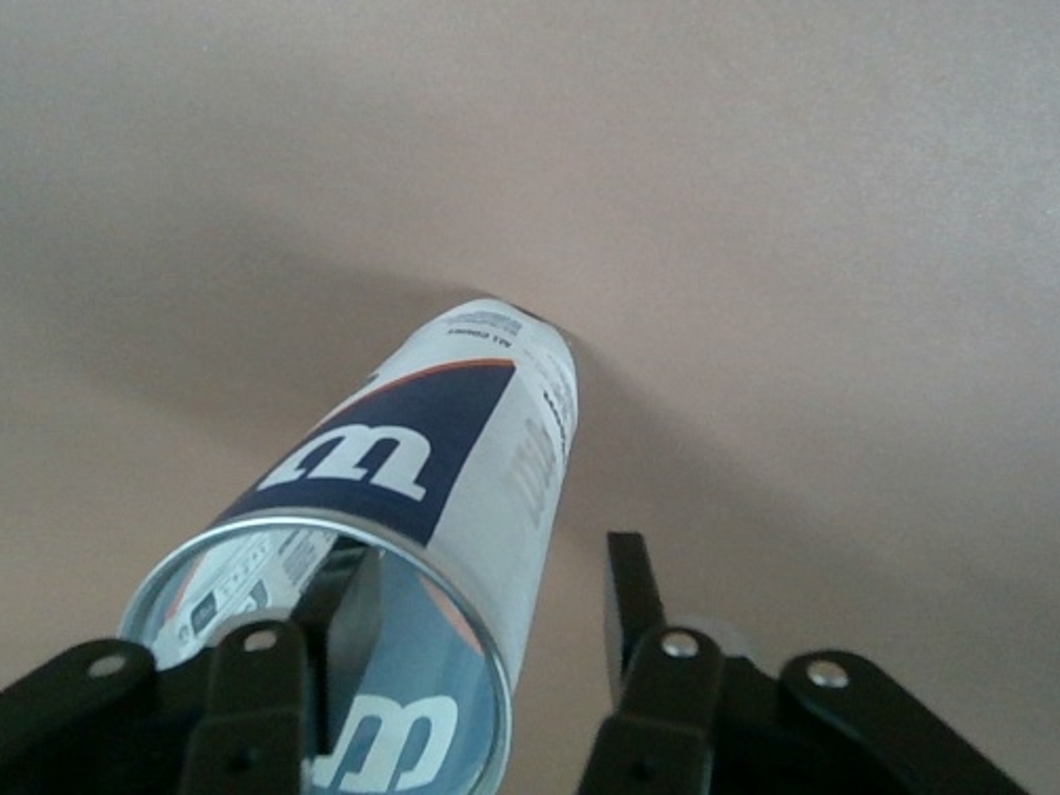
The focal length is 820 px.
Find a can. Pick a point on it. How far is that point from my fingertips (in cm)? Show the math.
Where the fingertips would meet: pixel (490, 607), depth: about 16.4 cm
Can: pixel (439, 467), depth: about 18.4 cm
Ahead = object depth - fingertip depth = 18.4 - 16.4 = 2.0 cm
Right of the fingertips: about -1.3 cm
Down from the fingertips: about -2.4 cm
Total distance = sqrt(ahead^2 + right^2 + down^2) = sqrt(2.0^2 + (-1.3)^2 + (-2.4)^2) = 3.4 cm
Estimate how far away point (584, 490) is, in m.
0.355
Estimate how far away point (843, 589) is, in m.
0.350
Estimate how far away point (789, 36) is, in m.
0.310
